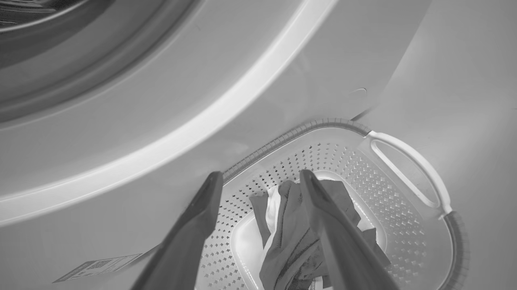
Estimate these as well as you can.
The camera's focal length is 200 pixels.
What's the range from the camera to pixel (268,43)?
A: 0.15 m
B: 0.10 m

A

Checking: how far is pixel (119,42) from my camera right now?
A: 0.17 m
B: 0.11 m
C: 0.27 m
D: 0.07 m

B

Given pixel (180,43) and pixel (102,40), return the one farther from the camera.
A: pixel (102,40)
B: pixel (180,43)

B

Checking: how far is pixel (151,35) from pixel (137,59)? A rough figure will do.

0.02 m.

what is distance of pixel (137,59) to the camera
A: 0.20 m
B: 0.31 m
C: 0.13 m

C

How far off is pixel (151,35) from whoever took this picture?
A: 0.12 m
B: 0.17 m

A

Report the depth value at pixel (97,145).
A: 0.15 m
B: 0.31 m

A

